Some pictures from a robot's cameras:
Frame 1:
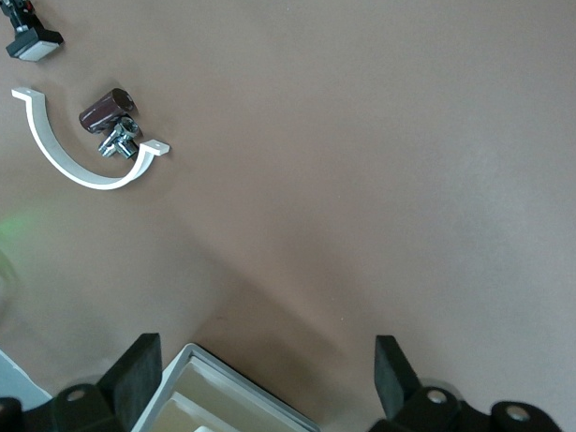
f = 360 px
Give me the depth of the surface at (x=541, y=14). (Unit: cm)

31.5cm or so.

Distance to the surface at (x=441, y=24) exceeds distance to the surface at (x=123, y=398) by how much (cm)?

Roughly 21.6cm farther from the camera.

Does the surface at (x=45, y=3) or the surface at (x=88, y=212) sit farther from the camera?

the surface at (x=88, y=212)

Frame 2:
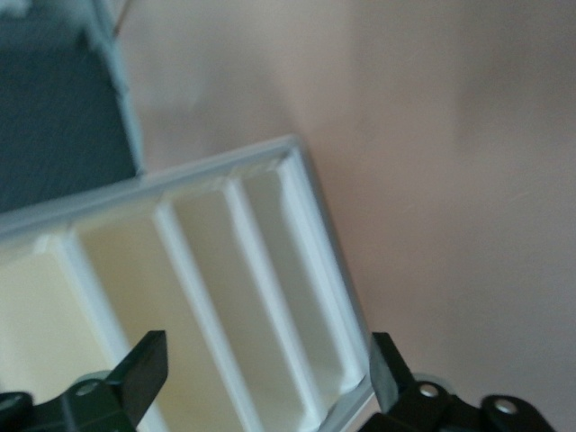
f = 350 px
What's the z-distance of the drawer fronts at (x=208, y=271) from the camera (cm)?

28.8cm or so.

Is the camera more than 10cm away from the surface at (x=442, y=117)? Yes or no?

Yes.

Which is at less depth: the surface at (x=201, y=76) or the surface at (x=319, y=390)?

The surface at (x=319, y=390) sits closer.

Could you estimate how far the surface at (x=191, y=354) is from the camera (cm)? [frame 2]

About 25.8cm from the camera.

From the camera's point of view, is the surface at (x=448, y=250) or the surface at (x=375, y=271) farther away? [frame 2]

Farther: the surface at (x=375, y=271)

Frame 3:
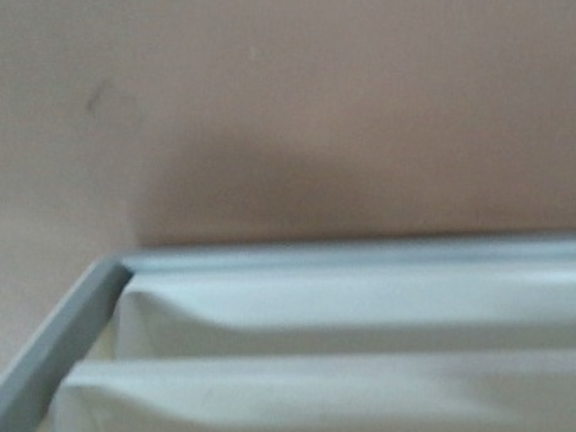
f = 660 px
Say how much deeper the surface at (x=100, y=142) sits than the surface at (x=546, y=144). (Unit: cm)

The surface at (x=100, y=142) is 4.4cm farther back.

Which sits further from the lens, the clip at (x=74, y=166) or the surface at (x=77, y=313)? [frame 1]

It would be the surface at (x=77, y=313).

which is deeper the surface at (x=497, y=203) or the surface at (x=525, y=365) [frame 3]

It would be the surface at (x=497, y=203).

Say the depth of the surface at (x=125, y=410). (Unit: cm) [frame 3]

Close to 26.5cm.

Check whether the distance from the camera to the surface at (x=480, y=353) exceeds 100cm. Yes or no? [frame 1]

No.

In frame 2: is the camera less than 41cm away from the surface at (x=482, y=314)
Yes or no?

Yes.

